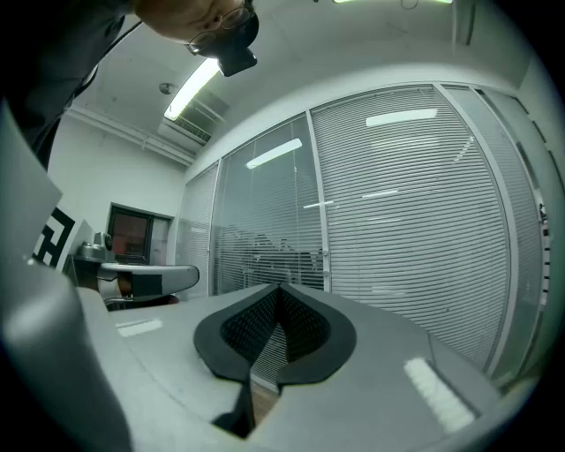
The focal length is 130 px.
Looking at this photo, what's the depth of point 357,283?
Close to 559 millimetres.
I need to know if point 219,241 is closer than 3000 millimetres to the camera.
Yes.
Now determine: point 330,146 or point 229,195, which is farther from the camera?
Looks like point 229,195.
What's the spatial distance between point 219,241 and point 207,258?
My estimate is 213 millimetres.
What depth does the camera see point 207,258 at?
Point 207,258 sits about 1133 millimetres away.
